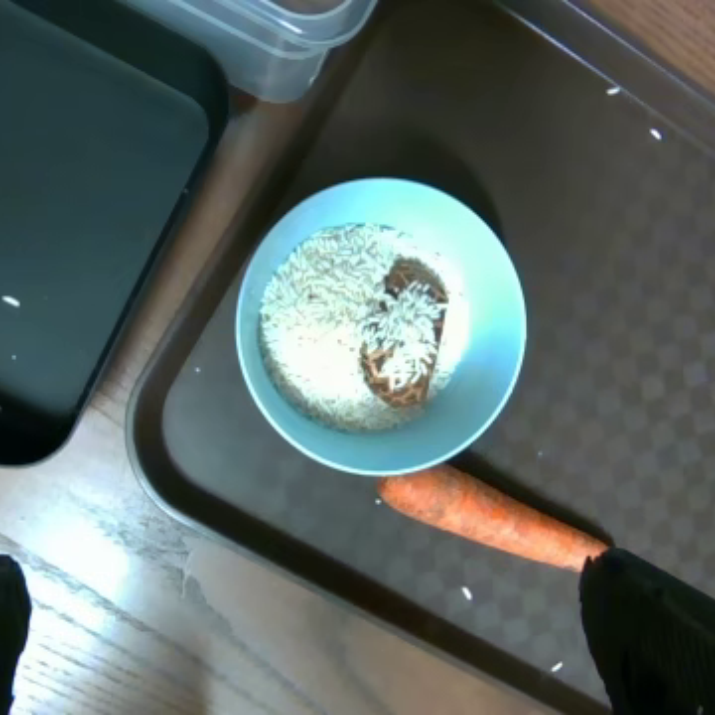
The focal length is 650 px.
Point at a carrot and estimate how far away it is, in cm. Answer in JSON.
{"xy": [435, 495], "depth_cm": 28.6}
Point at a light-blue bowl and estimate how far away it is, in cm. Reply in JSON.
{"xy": [392, 201], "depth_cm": 28.0}
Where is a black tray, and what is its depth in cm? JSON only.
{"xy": [714, 426], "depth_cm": 33.3}
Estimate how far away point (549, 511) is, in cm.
32.4
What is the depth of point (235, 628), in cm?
31.0
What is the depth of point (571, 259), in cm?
31.9
